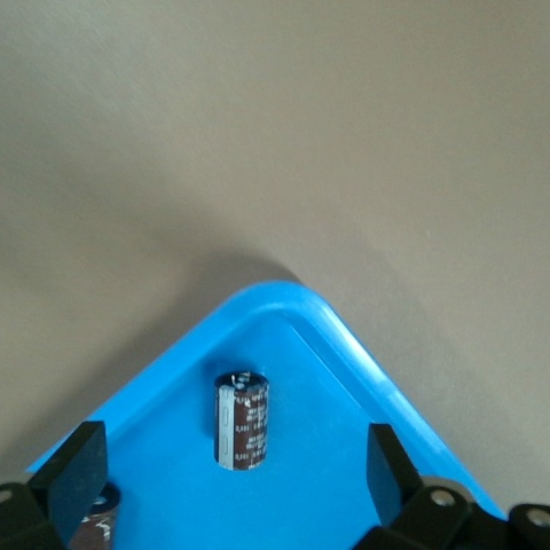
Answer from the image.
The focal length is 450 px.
Prompt: how far is the capacitor at column 242, row 392 in front of gripper along the direction its pointing
Response: Estimated 71 mm.

